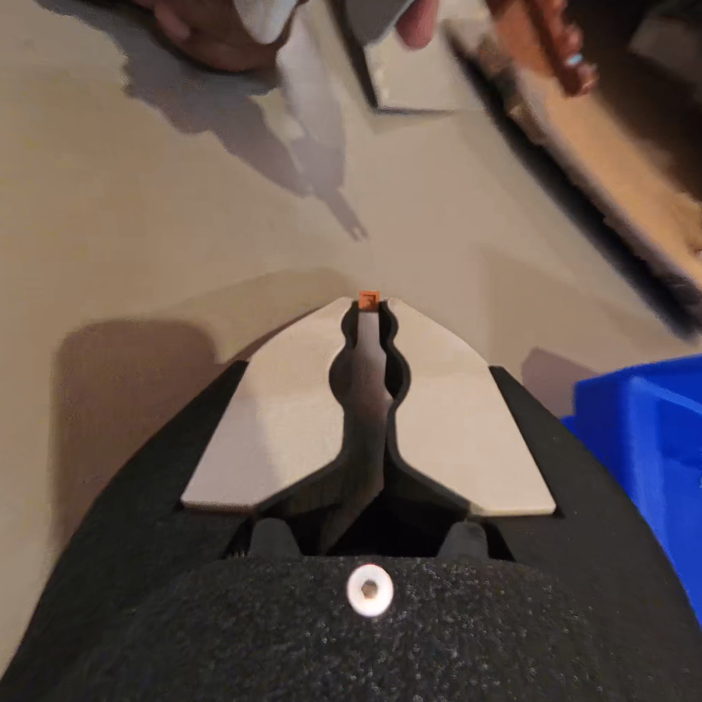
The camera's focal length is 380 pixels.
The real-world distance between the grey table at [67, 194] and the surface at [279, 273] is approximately 7.9 centimetres.
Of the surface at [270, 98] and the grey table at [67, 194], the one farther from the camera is the surface at [270, 98].
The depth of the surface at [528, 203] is 21.3 centimetres.
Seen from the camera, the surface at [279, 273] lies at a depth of 15.7 centimetres.
